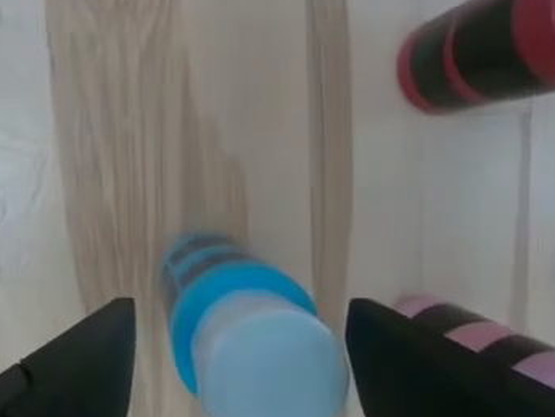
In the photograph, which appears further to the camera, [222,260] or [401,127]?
[401,127]

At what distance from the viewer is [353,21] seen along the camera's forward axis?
7.65 inches

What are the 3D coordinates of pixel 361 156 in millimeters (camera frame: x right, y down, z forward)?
(30, -19, 198)

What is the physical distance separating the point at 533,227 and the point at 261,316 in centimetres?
16.2

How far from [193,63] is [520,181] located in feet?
0.433

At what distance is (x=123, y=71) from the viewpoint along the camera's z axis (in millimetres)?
175

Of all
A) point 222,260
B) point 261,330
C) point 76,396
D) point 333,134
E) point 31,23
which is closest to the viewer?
point 76,396

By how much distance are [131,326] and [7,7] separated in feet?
0.432

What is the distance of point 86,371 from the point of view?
0.067 metres

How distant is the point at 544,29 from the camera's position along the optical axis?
0.133 meters

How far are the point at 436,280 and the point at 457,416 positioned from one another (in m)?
0.139

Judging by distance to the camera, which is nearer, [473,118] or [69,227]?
[69,227]

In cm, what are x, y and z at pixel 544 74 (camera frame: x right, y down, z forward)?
(6.5, -3.3, 14.0)

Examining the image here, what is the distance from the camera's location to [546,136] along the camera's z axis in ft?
0.707

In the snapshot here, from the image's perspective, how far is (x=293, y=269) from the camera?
0.194 meters

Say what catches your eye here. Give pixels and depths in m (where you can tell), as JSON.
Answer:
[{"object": "blue bottle", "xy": [240, 351], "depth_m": 0.089}, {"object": "dark red bottle", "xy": [523, 28], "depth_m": 0.138}, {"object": "pink bottle", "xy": [507, 351]}]

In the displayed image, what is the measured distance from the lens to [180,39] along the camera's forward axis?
17.9cm

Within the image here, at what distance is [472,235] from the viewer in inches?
8.29
